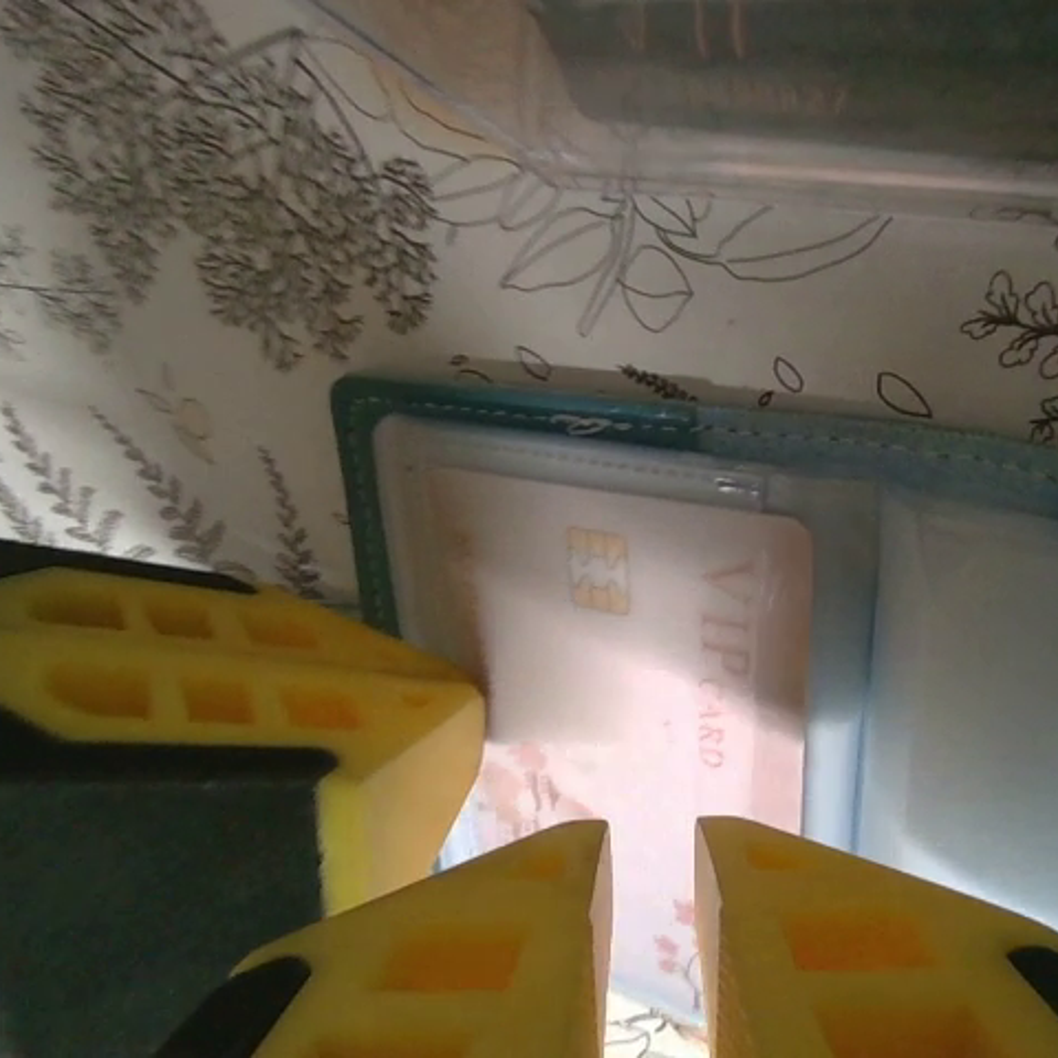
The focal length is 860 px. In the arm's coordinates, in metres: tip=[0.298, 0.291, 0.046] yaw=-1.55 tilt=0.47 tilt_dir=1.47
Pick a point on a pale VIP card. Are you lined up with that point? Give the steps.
Pale VIP card: at (633, 627)
Spot straight below the gripper: (726, 748)
Gap right in the image ≈ -0.013 m
Gap up in the image ≈ 0.014 m
Image right, in the arm's axes = (cos(yaw), sin(yaw)) = (cos(-1.55), sin(-1.55)) = (0.021, -1.000)
Image up, in the arm's axes = (-sin(yaw), cos(yaw)) = (1.000, 0.021)
Move = gap right × image right + gap up × image up = -0.013 × (0.021, -1.000) + 0.014 × (1.000, 0.021) = (0.014, 0.013) m
New position = tip + move = (0.298, 0.291) + (0.014, 0.013) = (0.312, 0.304) m
Distance to move = √(0.014² + 0.013²) = 0.019 m
Lined up (within 0.02 m)? 0.019 < 0.02, so yes
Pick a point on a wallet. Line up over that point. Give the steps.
Wallet: at (1030, 677)
Spot straight below the gripper: (726, 748)
Gap right in the image ≈ 0.034 m
Gap up in the image ≈ 0.018 m
Image right, in the arm's axes = (cos(yaw), sin(yaw)) = (cos(-1.55), sin(-1.55)) = (0.021, -1.000)
Image up, in the arm's axes = (-sin(yaw), cos(yaw)) = (1.000, 0.021)
Move = gap right × image right + gap up × image up = 0.034 × (0.021, -1.000) + 0.018 × (1.000, 0.021) = (0.019, -0.034) m
New position = tip + move = (0.298, 0.291) + (0.019, -0.034) = (0.317, 0.257) m
Distance to move = √(0.019² + (-0.034)²) = 0.039 m
Already lined up (within 0.02 m)? 0.039 ≥ 0.02, so no
